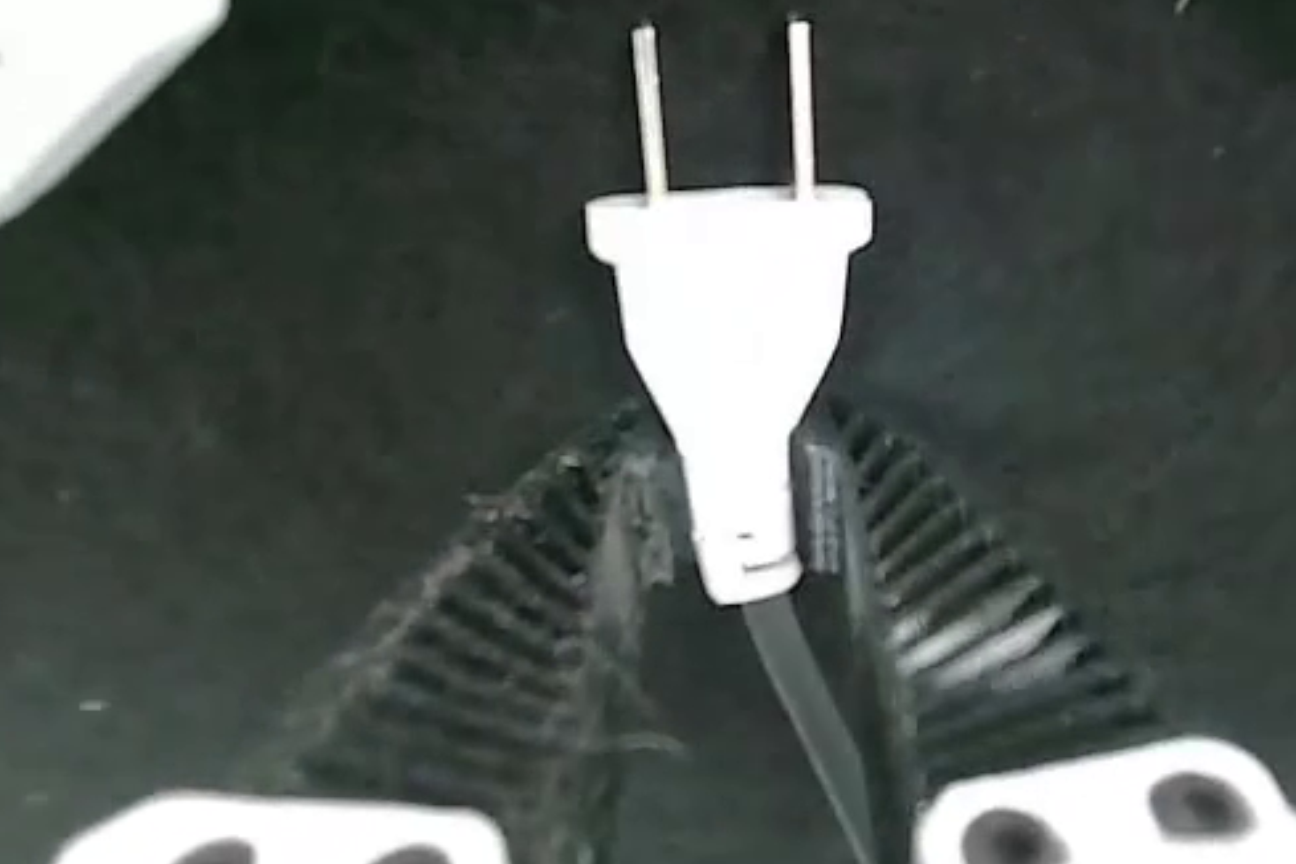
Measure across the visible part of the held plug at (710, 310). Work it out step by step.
Physical size ~ 2.1 cm
Edge pixels: (626, 339), (847, 264)
Size in the image = sqrt((847 - 626)**2 + (339 - 264)**2) = 233 px
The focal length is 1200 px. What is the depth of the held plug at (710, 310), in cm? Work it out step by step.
Depth = focal length * physical size / size in the image = 1200 * 2.1 / 233 = 10.8 cm
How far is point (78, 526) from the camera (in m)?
0.119
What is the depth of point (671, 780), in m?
0.138
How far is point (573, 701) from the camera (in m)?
0.087
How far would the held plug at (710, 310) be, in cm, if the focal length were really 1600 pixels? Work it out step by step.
Depth = focal length * physical size / size in the image = 1600 * 2.1 / 233 = 14.4 cm
